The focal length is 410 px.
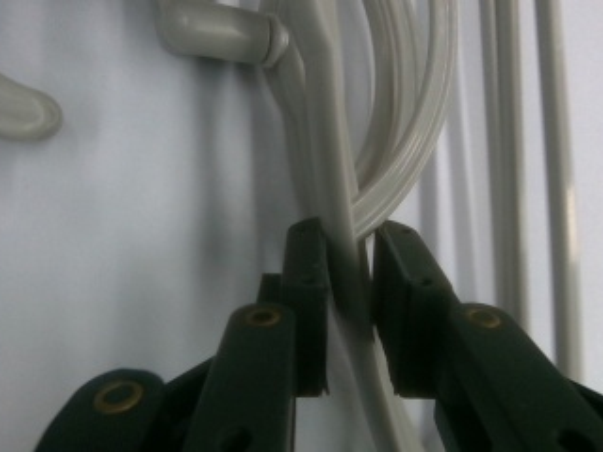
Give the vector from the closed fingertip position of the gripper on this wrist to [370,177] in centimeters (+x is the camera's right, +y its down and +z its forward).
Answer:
(0.8, -2.0, 0.4)

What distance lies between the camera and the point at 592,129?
0.824 feet

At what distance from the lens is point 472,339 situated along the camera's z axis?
0.209 feet

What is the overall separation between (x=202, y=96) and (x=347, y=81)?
0.052 meters

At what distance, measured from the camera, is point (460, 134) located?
18.2 cm

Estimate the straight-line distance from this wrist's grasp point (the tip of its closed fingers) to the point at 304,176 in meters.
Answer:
0.024

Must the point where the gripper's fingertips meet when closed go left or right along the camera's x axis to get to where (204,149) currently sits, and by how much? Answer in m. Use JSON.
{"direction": "left", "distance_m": 0.040}

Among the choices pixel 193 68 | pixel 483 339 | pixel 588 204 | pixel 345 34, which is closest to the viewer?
pixel 483 339

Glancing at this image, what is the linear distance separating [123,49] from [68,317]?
0.233 feet

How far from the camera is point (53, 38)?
10.2cm

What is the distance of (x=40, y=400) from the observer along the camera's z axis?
0.098 meters

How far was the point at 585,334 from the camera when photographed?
238 mm

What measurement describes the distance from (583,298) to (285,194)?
21.3 cm

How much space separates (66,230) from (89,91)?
0.036m

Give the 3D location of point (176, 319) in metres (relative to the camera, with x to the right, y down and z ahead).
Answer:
(-0.035, 0.026, 0.115)

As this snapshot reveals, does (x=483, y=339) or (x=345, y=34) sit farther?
(x=345, y=34)

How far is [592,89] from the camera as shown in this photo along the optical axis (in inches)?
9.95

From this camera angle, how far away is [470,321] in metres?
0.069

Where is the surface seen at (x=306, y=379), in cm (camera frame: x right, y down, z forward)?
(0.1, 2.8, 7.6)

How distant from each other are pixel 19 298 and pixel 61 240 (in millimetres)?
16

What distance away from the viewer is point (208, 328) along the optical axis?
0.392 feet

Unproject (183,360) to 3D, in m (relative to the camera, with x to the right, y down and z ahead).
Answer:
(-0.033, 0.038, 0.115)

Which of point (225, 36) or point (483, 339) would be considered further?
point (225, 36)

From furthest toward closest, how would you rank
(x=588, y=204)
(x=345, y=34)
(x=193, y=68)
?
(x=588, y=204), (x=345, y=34), (x=193, y=68)

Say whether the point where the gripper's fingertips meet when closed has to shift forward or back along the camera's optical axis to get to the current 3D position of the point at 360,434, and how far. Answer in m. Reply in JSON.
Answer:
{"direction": "forward", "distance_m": 0.026}

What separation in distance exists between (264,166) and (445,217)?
9.1 centimetres

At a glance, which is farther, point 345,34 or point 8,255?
point 345,34
